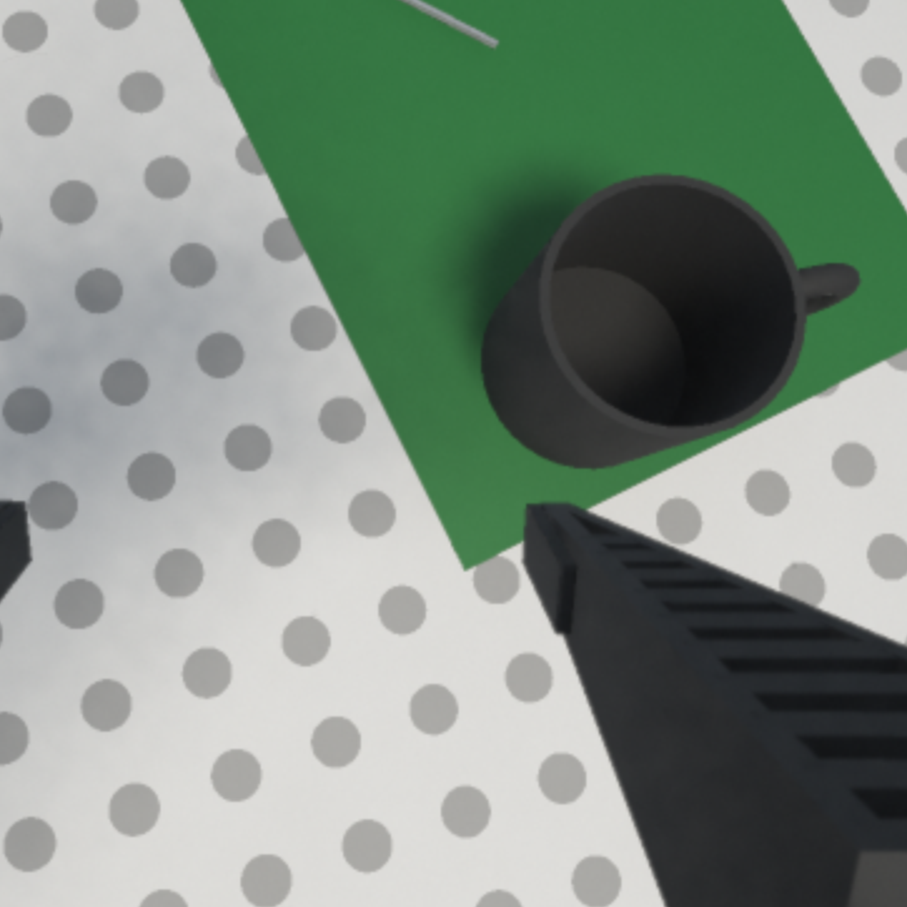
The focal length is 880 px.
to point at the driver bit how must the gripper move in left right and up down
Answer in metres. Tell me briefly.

0.050m to the right and 0.116m up.

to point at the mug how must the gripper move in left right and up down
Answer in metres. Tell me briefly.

0.128m to the right and 0.002m up.

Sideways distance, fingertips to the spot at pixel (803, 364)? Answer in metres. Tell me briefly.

About 0.188m to the right.

